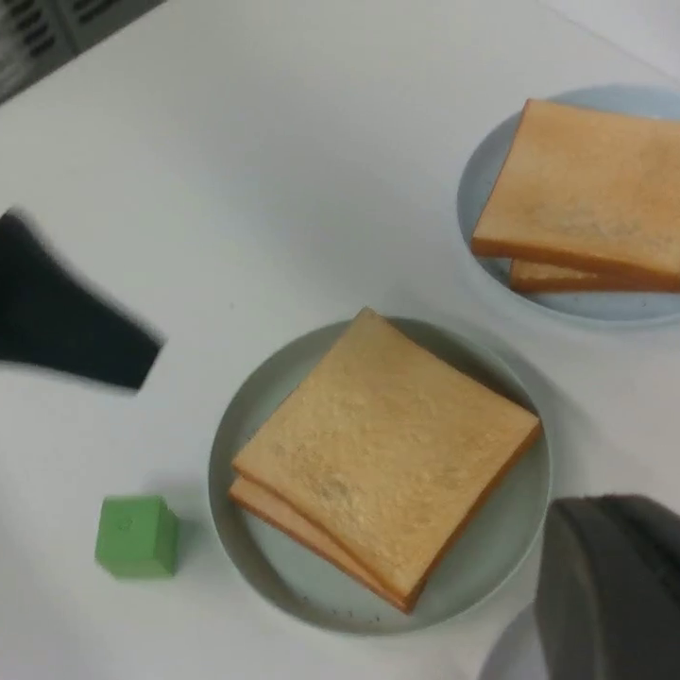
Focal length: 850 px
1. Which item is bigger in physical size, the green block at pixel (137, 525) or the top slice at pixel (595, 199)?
top slice
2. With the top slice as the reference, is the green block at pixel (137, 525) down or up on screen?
down
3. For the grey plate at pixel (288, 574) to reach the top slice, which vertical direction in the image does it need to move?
up
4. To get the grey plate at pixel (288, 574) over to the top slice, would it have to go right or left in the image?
right
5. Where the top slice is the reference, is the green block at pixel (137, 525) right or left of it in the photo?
left
